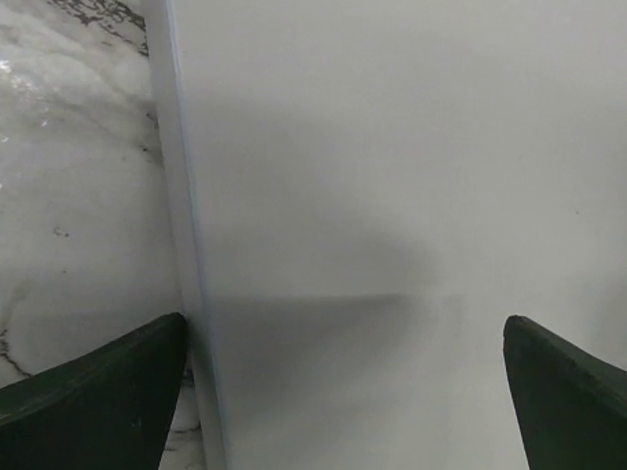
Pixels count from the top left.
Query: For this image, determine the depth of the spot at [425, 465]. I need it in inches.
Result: Approximately 7.1 in.
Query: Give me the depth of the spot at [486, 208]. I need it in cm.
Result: That's 17.5 cm.
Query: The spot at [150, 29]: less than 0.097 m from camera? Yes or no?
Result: no
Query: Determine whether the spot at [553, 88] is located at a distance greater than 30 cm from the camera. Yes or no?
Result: no
